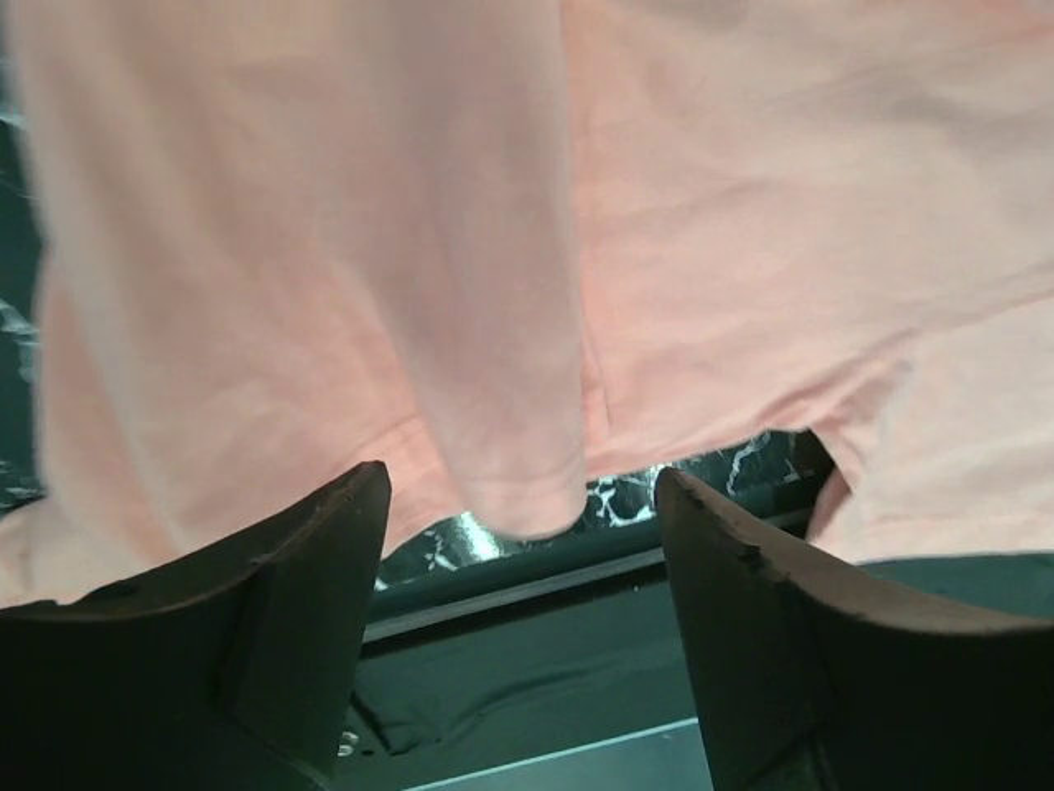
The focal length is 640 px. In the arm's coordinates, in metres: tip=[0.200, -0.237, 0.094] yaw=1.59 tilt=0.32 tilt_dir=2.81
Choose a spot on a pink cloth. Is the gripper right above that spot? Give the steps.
Pink cloth: at (511, 251)
Where the gripper would land: (497, 330)
Offset right in the image ≈ 0.005 m
Offset up in the image ≈ 0.023 m
Image right, in the arm's axes = (cos(yaw), sin(yaw)) = (cos(1.59), sin(1.59)) = (-0.019, 1.000)
Image up, in the arm's axes = (-sin(yaw), cos(yaw)) = (-1.000, -0.019)
Move = offset right × image right + offset up × image up = 0.005 × (-0.019, 1.000) + 0.023 × (-1.000, -0.019) = (-0.023, 0.005) m
New position = tip + move = (0.200, -0.237) + (-0.023, 0.005) = (0.177, -0.232) m
Distance to move = √((-0.023)² + 0.005²) = 0.024 m
Lined up (within 0.02 m)? 0.024 ≥ 0.02, so no
